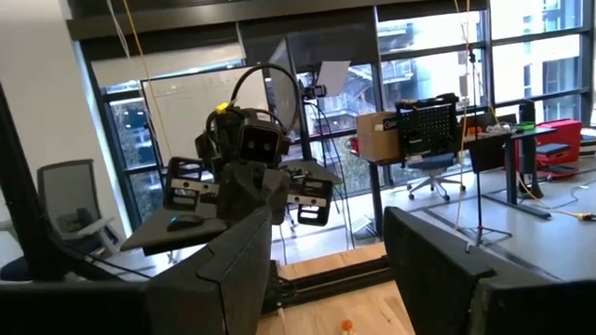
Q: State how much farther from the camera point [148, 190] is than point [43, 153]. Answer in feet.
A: 2.1
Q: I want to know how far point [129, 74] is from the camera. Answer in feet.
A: 10.4
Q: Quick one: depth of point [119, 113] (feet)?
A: 10.8
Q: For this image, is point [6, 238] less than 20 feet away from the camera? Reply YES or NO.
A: YES
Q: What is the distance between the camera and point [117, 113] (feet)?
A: 10.8
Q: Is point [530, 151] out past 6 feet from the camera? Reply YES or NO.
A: YES
